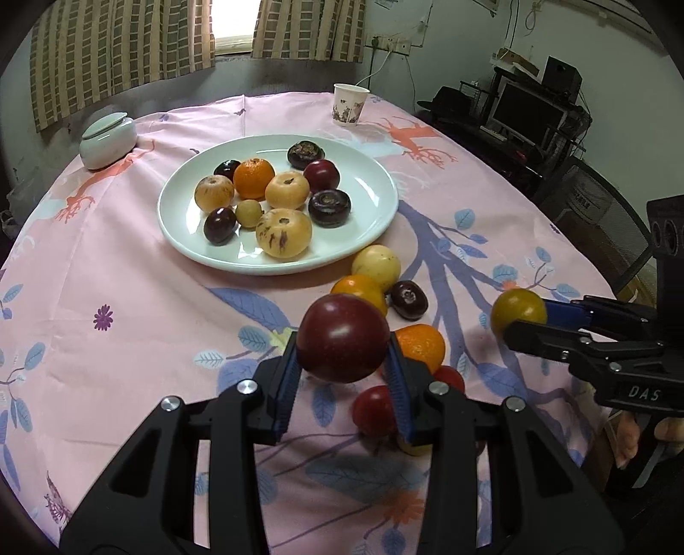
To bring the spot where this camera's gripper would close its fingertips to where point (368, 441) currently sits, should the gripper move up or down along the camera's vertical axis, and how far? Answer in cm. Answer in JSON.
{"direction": "down", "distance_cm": 7.0}

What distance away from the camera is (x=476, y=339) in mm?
194

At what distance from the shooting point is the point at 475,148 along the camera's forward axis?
96.2 centimetres

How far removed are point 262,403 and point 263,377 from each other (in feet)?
0.045

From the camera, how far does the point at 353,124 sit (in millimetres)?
475

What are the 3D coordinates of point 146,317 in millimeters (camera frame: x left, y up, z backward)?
(157, -38, -167)

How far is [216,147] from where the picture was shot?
11.52 inches

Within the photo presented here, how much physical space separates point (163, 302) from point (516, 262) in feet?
1.202

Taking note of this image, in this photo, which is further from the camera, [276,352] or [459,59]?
[459,59]

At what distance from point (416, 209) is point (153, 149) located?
47.1 cm

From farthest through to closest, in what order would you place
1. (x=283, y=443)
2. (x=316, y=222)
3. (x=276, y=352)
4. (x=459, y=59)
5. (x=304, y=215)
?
(x=459, y=59) > (x=316, y=222) > (x=304, y=215) > (x=276, y=352) > (x=283, y=443)

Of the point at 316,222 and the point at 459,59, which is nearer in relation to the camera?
the point at 316,222

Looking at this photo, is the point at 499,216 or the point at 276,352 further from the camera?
the point at 499,216

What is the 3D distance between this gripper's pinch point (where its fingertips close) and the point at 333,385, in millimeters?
48

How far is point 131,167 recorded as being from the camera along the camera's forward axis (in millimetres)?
306

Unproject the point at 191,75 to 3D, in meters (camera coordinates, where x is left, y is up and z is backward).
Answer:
(0.624, 0.814, -0.726)

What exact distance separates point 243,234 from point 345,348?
178mm

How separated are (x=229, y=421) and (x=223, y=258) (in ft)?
0.564

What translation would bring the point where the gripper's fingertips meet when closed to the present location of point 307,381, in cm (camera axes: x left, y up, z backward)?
(2.2, -3.6, -2.7)

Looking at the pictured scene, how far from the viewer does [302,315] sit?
0.633 feet

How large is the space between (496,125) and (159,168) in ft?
5.427

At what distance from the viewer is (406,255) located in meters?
0.251

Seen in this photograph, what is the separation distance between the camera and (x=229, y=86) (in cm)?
83.9

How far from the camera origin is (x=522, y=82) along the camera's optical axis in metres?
0.913

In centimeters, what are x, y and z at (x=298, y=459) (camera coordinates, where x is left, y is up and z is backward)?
(2.6, -11.1, -12.4)

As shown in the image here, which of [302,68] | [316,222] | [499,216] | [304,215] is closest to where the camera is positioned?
[304,215]

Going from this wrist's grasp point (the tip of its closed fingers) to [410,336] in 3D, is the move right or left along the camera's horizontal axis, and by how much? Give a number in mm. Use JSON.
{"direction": "right", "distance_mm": 42}
